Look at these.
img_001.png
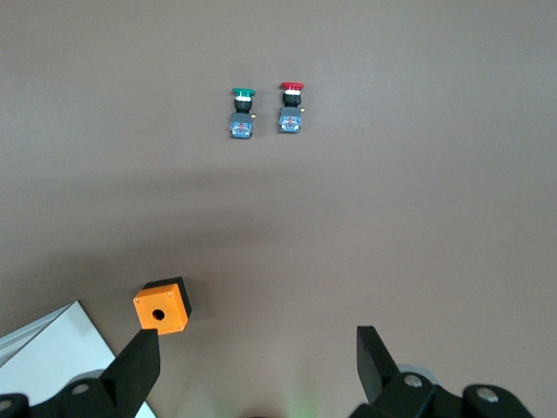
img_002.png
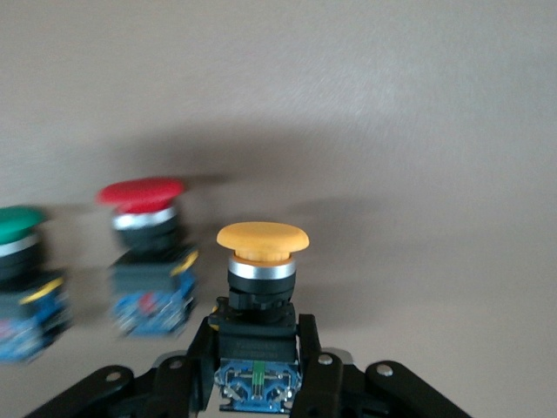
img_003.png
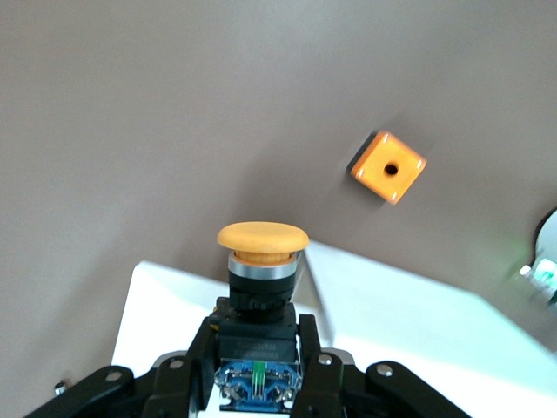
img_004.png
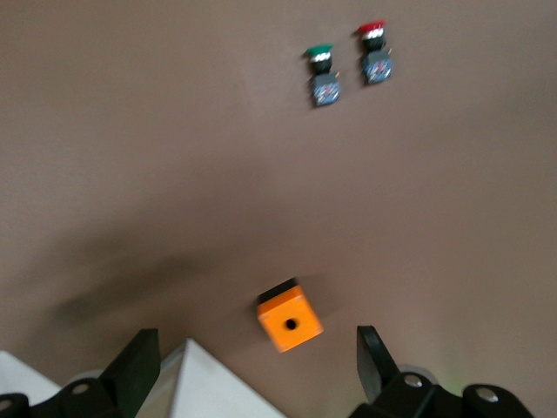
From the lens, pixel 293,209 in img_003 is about fifty-six centimetres away.
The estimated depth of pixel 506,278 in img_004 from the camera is sixty-one centimetres.
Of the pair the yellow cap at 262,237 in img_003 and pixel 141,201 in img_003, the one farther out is pixel 141,201 in img_003.
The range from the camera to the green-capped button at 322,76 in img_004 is forty-seven centimetres.
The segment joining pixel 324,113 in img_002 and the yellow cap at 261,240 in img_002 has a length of eight centimetres.
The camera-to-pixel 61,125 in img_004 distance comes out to forty-eight centimetres.
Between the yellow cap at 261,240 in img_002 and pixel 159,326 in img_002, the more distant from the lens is pixel 159,326 in img_002.
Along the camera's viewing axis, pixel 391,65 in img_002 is seventeen centimetres out.
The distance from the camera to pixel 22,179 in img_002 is nineteen centimetres.
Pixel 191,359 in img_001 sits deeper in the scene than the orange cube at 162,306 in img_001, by ten centimetres.
